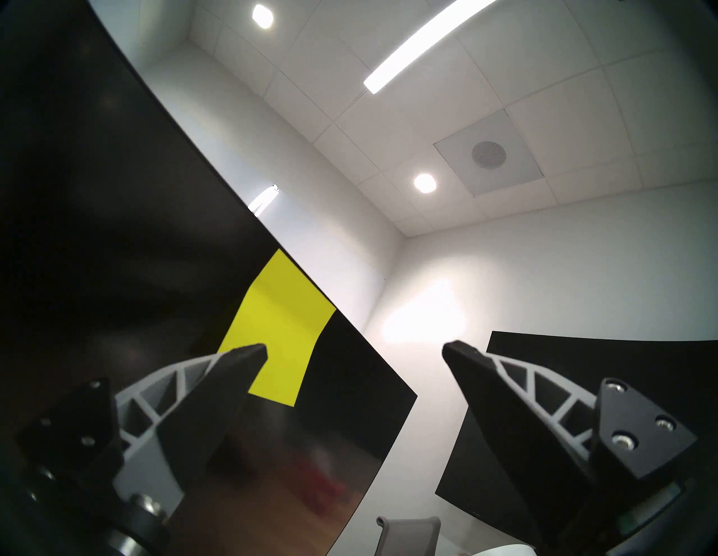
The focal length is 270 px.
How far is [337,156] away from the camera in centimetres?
263.0

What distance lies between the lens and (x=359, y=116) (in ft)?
6.871

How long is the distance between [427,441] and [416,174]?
81.47 inches

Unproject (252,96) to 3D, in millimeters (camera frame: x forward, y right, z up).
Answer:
(2324, -969, 1670)

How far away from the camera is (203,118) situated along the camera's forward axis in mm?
2068

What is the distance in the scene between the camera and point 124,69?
2.82 inches

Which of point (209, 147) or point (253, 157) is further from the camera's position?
point (253, 157)

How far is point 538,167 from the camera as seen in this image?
5.682 ft

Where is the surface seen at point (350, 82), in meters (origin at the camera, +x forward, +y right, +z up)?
(1.851, -0.050, 1.411)

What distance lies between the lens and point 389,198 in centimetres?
283.2

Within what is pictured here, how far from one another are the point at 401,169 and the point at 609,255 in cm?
170.0

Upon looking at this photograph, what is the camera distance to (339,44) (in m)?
1.617

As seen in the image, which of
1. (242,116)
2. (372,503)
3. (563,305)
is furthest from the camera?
(242,116)

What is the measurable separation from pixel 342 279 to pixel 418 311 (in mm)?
828

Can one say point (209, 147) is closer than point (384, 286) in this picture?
Yes

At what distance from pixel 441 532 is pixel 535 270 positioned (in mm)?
1659

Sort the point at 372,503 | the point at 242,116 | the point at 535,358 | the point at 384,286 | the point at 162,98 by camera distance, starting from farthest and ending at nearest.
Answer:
the point at 384,286 → the point at 242,116 → the point at 162,98 → the point at 372,503 → the point at 535,358

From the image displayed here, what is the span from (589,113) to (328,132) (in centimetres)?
198.4

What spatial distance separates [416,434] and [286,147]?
2.595 meters

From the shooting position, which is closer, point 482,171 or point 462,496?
point 462,496

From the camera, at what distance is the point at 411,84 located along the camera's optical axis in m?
1.671

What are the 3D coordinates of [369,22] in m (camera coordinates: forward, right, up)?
(1.406, 0.074, 1.521)

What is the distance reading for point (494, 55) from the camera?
4.172 ft
